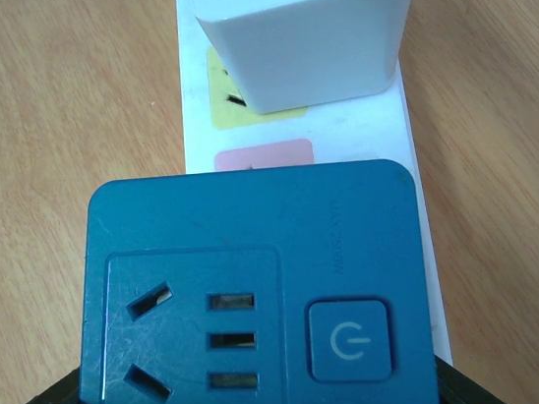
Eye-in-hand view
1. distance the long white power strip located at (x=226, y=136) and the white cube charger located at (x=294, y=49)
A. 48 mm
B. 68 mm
A
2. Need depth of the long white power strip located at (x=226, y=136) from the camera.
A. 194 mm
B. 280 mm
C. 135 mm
C
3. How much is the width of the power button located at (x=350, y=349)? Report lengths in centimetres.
1.3 cm.
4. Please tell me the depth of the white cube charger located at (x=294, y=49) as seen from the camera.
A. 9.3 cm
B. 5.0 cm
A
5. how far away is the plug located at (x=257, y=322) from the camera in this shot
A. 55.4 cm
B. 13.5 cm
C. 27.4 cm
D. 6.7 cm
D
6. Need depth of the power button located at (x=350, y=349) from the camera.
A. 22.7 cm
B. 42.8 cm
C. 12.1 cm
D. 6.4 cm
D
